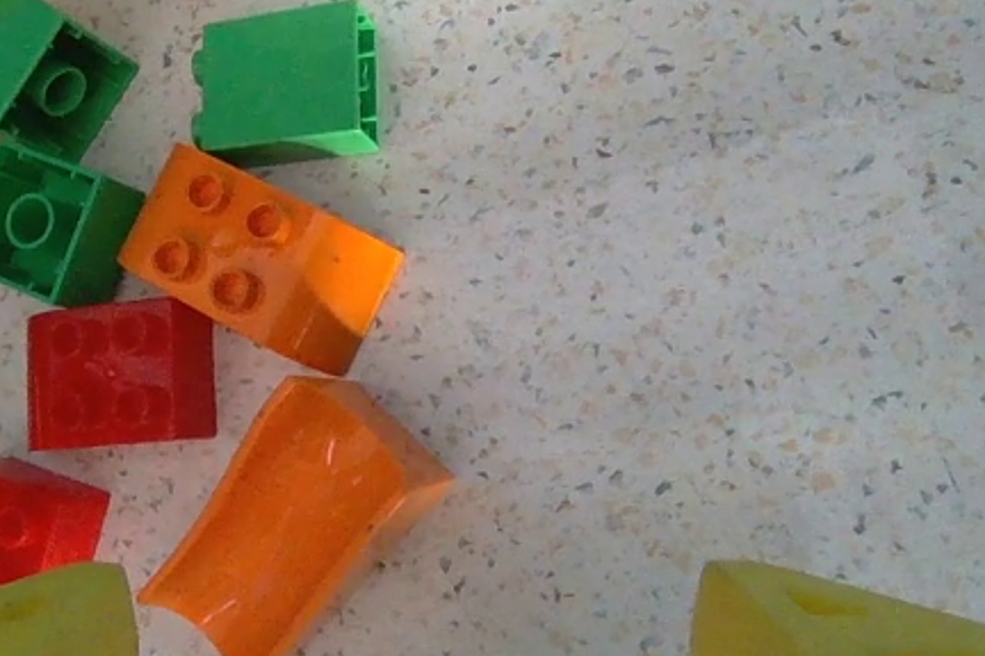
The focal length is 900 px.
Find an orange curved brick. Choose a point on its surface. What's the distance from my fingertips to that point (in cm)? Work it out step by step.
Where the fingertips would meet: pixel (411, 606), depth: about 9.3 cm
Orange curved brick: pixel (292, 529), depth: about 17.6 cm
Forward = object depth - fingertip depth = 17.6 - 9.3 = 8.3 cm
Right of the fingertips: about -2.2 cm
Down from the fingertips: about 1.5 cm
Distance = sqrt(forward^2 + right^2 + down^2) = sqrt(8.3^2 + (-2.2)^2 + 1.5^2) = 8.7 cm
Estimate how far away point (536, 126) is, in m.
0.198
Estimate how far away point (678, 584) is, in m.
0.176
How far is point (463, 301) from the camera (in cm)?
19.7
